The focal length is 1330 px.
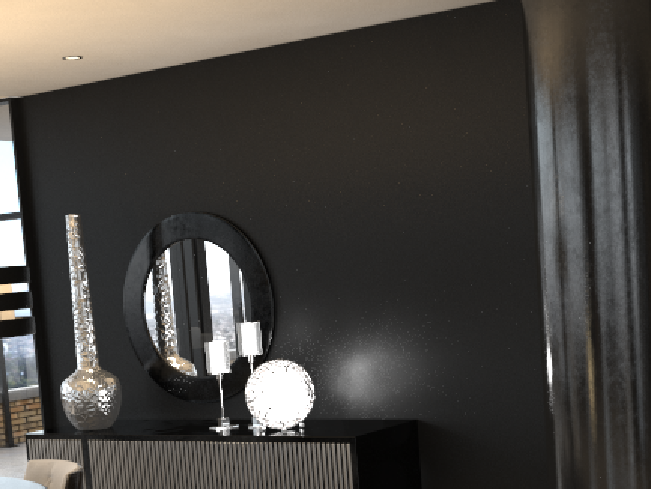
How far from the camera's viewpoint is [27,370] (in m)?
8.25

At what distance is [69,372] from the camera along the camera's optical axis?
26.4 feet

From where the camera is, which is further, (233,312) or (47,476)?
(233,312)

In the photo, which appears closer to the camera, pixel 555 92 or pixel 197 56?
pixel 555 92

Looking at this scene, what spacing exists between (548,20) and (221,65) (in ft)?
7.48

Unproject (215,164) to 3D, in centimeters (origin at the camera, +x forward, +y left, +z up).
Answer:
(738, 60, 43)

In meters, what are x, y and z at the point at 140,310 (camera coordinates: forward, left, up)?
(7.69, 1.07, -0.38)

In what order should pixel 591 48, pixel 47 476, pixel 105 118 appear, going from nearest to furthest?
pixel 591 48
pixel 47 476
pixel 105 118

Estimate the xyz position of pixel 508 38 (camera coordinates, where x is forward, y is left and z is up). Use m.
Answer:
(6.42, -0.85, 0.94)

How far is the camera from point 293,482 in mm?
6433

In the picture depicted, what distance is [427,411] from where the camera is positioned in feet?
22.0

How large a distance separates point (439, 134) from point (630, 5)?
1.36 metres

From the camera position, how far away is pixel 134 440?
6998 millimetres

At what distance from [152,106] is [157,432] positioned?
1.86 meters

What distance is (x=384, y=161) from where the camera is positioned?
6.80 metres

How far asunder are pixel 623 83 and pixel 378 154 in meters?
1.62

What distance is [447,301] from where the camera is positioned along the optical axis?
6.63 metres

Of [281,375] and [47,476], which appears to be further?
[281,375]

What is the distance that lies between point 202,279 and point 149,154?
2.58 feet

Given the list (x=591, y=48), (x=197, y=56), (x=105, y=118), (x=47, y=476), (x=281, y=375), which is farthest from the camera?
(x=105, y=118)

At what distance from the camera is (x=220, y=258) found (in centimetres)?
737

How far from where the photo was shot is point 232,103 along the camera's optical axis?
730 cm

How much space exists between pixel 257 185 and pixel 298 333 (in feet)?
2.69
